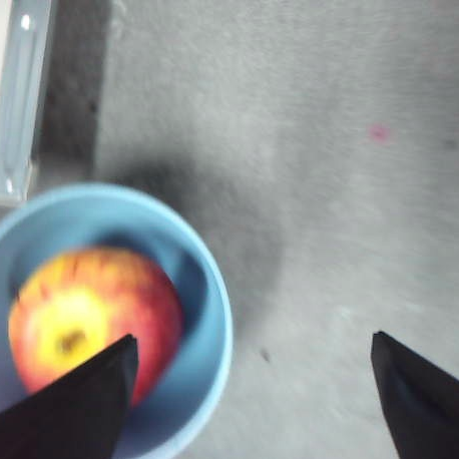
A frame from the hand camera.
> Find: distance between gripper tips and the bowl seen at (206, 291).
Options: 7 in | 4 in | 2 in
4 in
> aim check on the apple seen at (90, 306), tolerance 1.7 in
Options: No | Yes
No
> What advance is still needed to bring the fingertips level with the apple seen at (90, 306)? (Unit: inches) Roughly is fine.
2 in
